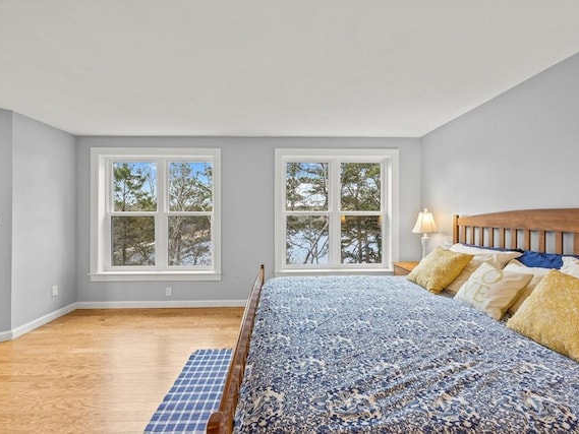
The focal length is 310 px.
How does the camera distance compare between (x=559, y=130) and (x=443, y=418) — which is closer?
(x=443, y=418)

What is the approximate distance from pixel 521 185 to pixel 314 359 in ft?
7.51

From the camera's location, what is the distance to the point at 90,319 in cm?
369

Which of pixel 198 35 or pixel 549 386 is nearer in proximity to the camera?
pixel 549 386

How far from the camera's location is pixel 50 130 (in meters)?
3.66

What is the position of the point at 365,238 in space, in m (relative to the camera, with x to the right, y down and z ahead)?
(1.09, 0.31, 4.38)

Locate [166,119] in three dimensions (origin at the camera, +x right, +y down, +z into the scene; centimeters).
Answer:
(-135, -107, 335)

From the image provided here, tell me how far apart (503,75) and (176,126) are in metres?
3.23

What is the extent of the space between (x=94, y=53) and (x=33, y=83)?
92cm

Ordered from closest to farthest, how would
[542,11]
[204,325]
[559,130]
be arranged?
[542,11] < [559,130] < [204,325]

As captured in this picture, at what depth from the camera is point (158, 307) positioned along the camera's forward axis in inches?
161

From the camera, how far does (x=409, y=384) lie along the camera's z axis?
1.16 meters

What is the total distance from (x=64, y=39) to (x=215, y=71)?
906 millimetres

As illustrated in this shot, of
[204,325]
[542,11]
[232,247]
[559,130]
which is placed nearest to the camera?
[542,11]

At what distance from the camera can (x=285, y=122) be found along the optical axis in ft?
11.4

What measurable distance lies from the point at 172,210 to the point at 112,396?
2.52m

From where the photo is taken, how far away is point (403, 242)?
424cm

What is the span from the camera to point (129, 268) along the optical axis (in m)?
4.22

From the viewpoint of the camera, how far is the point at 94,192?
4072mm

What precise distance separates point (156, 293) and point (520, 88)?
4.50 meters

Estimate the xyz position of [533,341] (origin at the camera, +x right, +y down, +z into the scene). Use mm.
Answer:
(1221, 622, 1543)

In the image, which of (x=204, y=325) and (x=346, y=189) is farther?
(x=346, y=189)

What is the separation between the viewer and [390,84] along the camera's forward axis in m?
2.51
